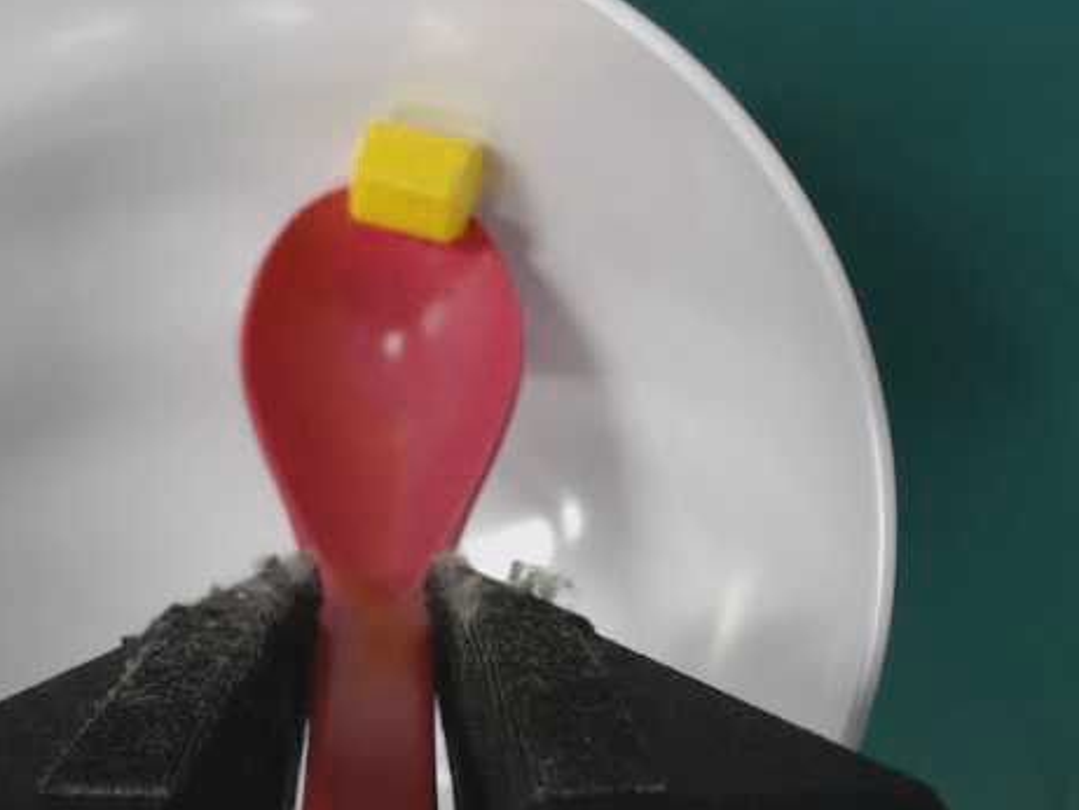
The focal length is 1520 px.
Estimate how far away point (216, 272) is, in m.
0.232
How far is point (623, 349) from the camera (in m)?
0.219
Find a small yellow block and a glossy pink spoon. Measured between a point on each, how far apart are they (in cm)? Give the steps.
Small yellow block: at (415, 183), depth ≈ 19.7 cm
Glossy pink spoon: at (385, 335), depth ≈ 20.0 cm
Offset across the image ≈ 2.0 cm
Depth offset = 20.0 - 19.7 = 0.3 cm
Total distance = √(offset across the image² + depth offset²) = √(2.0² + 0.3²) = 2.0 cm
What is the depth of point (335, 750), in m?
0.159
